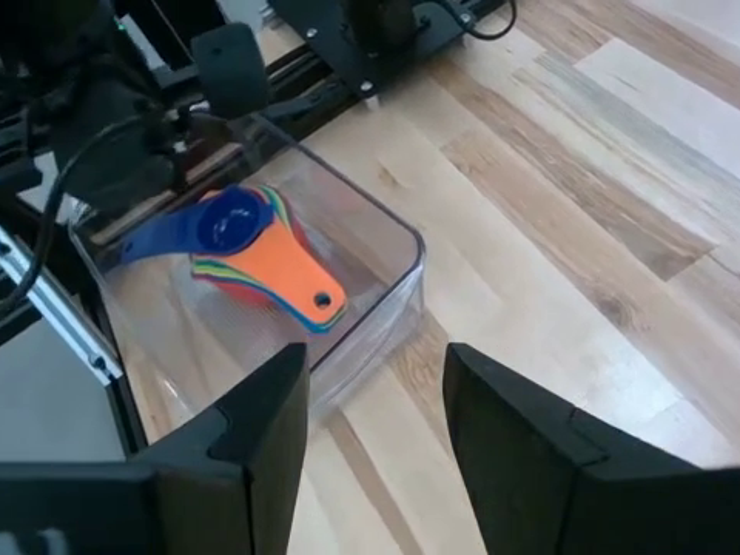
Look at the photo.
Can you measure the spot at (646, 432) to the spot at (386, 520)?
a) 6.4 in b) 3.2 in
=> a) 6.4 in
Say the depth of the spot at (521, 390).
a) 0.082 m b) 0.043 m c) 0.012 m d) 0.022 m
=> a) 0.082 m
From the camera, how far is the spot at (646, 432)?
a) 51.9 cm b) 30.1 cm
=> b) 30.1 cm
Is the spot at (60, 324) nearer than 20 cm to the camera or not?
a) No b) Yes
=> a) No
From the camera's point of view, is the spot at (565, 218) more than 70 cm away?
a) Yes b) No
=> b) No
